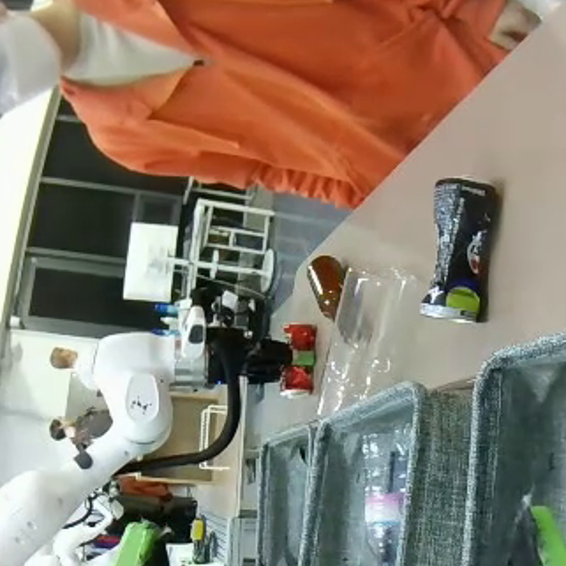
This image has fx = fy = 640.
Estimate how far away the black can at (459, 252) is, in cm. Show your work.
Real size ≈ 12.7 cm
Endpoints: (451, 320), (468, 179)
Size in the image = √((468 − 451)² + (320 − 179)²) = 142 px
Depth = focal length × real size / size in the image = 640 × 12.7 / 142 = 57.2 cm
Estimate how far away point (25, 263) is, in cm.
533.8
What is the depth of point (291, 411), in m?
1.19
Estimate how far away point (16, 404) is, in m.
5.17
